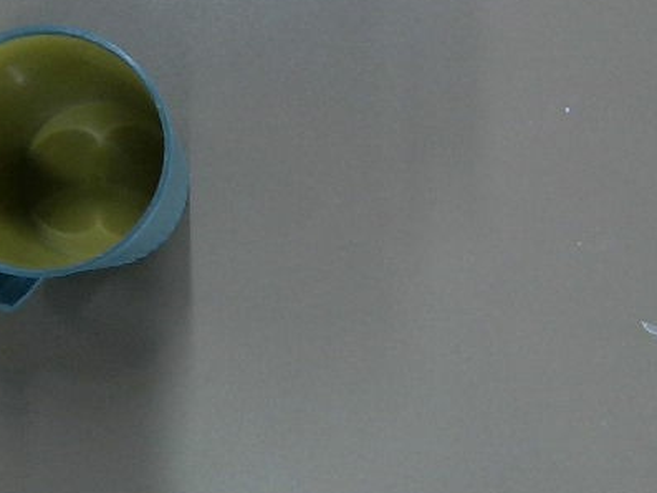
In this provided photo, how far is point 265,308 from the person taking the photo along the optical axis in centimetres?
35.4

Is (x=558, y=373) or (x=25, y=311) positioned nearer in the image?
(x=25, y=311)

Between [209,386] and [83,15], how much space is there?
0.182 meters

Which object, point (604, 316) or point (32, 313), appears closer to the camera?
point (32, 313)

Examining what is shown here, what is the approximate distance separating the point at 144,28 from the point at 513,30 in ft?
0.573

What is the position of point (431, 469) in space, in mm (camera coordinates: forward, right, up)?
(358, 48, -104)

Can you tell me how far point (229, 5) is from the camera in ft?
1.175

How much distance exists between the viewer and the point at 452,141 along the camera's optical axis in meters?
0.366

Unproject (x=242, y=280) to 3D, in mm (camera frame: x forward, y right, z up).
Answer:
(354, -40, -16)

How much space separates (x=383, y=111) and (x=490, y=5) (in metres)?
0.073

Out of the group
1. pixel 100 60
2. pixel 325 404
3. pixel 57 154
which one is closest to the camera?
pixel 100 60

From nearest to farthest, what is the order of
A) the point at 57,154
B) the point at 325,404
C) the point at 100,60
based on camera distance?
the point at 100,60, the point at 57,154, the point at 325,404

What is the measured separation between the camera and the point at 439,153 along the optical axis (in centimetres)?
36.5

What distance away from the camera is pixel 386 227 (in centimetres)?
36.1

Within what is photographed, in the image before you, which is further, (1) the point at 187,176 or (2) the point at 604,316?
(2) the point at 604,316

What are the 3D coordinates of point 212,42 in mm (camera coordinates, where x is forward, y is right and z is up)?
(357, -54, 96)

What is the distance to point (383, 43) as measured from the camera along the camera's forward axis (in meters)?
0.364

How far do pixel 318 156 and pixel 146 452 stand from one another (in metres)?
0.158

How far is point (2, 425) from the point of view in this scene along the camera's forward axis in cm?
34.1

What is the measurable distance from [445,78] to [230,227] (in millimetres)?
124

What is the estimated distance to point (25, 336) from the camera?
1.126 feet

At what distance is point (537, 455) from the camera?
36.3cm

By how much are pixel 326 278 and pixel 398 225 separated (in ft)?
0.137
